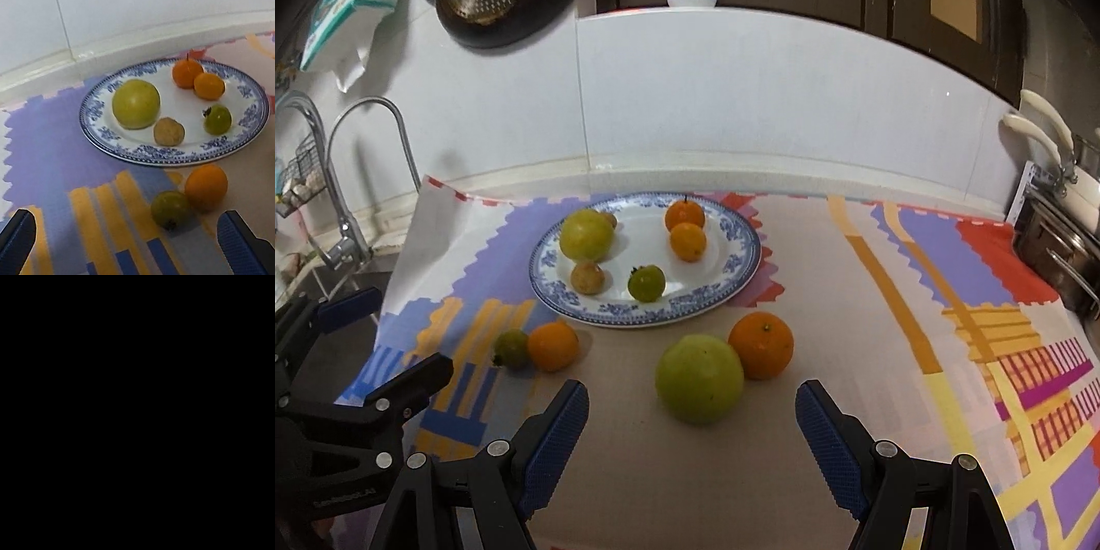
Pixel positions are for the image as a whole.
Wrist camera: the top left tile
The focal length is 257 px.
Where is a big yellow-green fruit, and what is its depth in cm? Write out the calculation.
Location: (135, 103)
Opposite edges: (136, 78), (136, 129)
Size in the image = 129 - 78 = 51 px
Physical size: about 5.2 cm
Depth = focal length * physical size / size in the image = 257 * 5.2 / 51 = 26.2 cm
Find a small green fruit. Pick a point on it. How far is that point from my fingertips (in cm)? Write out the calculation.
Where the fingertips would meet: pixel (125, 210), depth: about 13.1 cm
Small green fruit: pixel (169, 209), depth: about 16.5 cm
Ahead = object depth - fingertip depth = 16.5 - 13.1 = 3.4 cm
Right of the fingertips: about 2.9 cm
Down from the fingertips: about 0.9 cm
Distance = sqrt(ahead^2 + right^2 + down^2) = sqrt(3.4^2 + 2.9^2 + 0.9^2) = 4.6 cm
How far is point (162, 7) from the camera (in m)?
0.354
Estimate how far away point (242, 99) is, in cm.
27.2
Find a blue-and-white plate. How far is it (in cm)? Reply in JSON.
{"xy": [256, 127], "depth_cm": 22.5}
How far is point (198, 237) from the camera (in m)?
0.167
